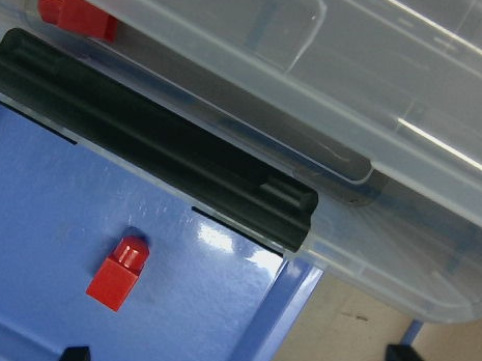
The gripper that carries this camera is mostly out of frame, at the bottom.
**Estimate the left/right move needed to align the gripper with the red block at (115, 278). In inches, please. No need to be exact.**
It comes to 3 in left.

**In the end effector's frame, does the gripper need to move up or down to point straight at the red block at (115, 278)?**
Move the gripper down.

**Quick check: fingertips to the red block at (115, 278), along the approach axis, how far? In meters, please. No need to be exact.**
Something like 0.23 m.

